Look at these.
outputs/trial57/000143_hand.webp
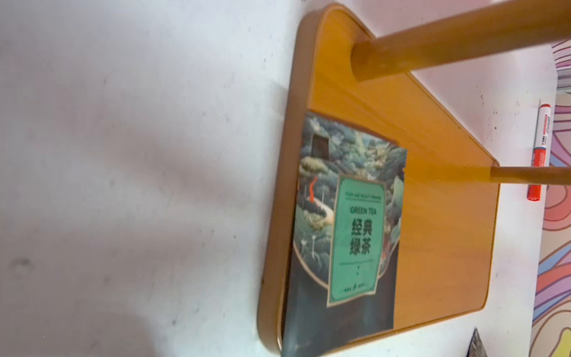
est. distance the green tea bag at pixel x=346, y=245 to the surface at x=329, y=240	0.011 meters
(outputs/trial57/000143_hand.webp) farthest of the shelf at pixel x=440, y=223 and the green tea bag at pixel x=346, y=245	the shelf
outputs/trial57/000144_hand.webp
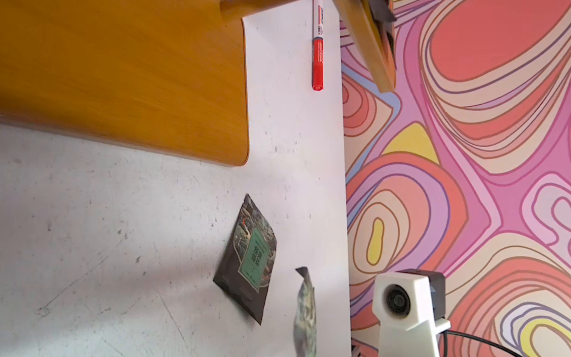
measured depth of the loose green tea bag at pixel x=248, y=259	0.305 meters
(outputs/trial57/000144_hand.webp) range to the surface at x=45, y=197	0.161 meters
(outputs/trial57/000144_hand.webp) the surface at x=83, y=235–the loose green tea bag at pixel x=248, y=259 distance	0.153 meters
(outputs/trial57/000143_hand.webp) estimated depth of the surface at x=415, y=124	0.195 meters
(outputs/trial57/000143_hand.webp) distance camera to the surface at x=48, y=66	0.082 meters
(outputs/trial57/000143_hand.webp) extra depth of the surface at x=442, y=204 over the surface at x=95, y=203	0.140 meters
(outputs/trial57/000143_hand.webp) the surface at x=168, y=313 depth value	0.101 meters
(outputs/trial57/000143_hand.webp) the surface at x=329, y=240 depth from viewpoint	0.134 meters
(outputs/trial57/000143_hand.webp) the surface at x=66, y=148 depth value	0.084 meters
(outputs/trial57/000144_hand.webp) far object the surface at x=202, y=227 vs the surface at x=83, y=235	the surface at x=202, y=227
